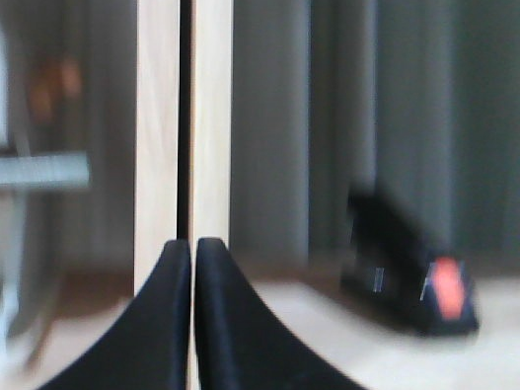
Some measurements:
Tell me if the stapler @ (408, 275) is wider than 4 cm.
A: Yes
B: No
A
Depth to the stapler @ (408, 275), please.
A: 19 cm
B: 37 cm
B
